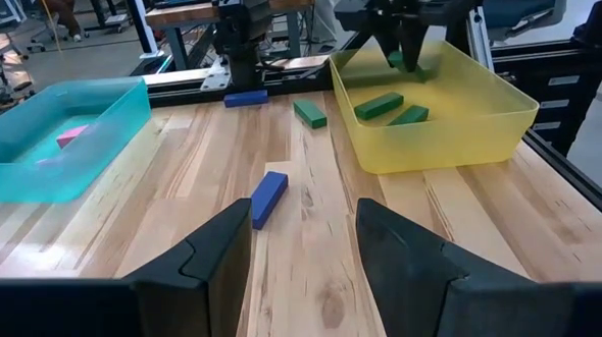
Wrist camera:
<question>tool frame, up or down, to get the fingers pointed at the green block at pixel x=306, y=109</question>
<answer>Down.</answer>
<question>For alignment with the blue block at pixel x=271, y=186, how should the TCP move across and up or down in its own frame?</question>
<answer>1.7 centimetres left, 9.8 centimetres down.</answer>
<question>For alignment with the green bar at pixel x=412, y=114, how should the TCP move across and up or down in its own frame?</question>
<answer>17.1 centimetres right, 4.2 centimetres down.</answer>
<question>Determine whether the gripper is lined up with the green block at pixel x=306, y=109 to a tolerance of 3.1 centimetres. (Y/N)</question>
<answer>N.</answer>
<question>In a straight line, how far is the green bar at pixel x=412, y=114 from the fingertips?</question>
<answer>38.6 centimetres.</answer>
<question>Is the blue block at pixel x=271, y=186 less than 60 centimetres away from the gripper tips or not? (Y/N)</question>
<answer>Y.</answer>
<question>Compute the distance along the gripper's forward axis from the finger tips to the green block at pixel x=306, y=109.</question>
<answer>40.3 centimetres.</answer>
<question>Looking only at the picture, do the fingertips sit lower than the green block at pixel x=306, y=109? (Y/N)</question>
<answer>Y.</answer>
